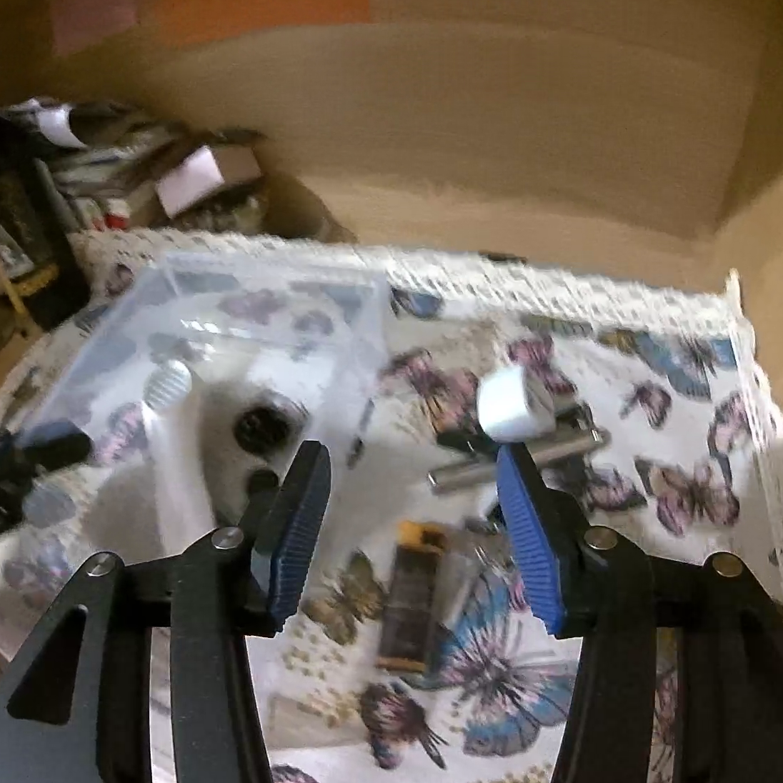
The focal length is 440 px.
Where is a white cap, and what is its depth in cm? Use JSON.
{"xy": [511, 410], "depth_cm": 22.2}
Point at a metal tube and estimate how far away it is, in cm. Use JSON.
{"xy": [570, 446], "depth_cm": 23.4}
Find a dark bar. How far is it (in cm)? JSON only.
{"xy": [409, 596], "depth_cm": 18.2}
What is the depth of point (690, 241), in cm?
33.9
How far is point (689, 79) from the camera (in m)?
0.245
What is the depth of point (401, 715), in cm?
14.4
